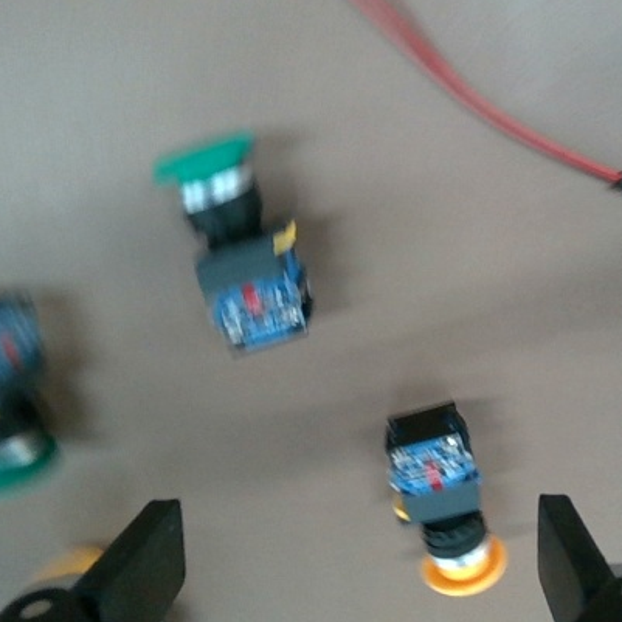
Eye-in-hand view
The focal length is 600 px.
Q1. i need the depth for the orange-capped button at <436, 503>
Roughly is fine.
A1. 256 millimeters

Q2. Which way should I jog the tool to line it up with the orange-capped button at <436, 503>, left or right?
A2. right

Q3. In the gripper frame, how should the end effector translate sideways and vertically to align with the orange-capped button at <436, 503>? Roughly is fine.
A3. right: 25 millimeters and down: 40 millimeters

